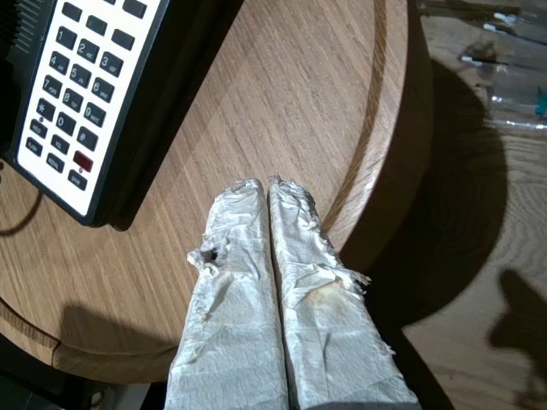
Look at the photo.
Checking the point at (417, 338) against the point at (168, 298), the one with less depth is the point at (168, 298).
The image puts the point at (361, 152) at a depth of 246 mm.
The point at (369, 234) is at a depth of 267 mm.
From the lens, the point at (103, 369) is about 301 mm away.
